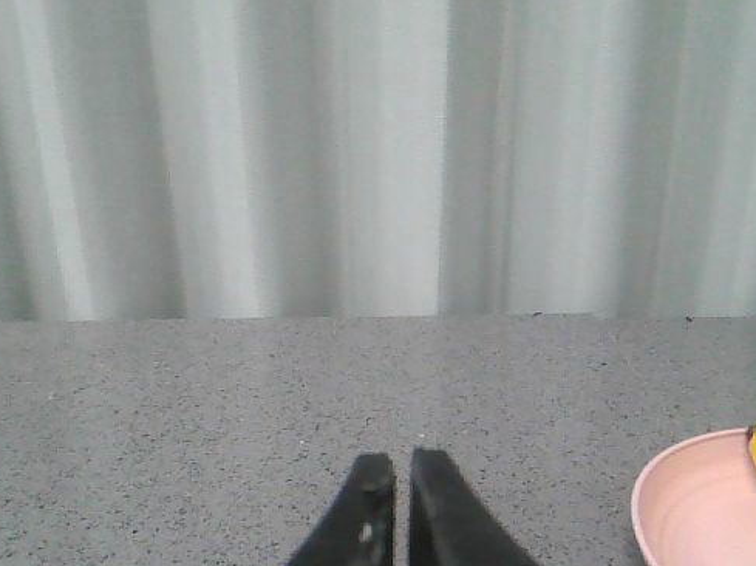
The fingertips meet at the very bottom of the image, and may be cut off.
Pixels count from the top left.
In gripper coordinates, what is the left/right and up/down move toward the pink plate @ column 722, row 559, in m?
0.157 meters to the right, then 0.159 meters down
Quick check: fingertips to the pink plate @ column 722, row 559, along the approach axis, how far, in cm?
approx. 20.3 centimeters
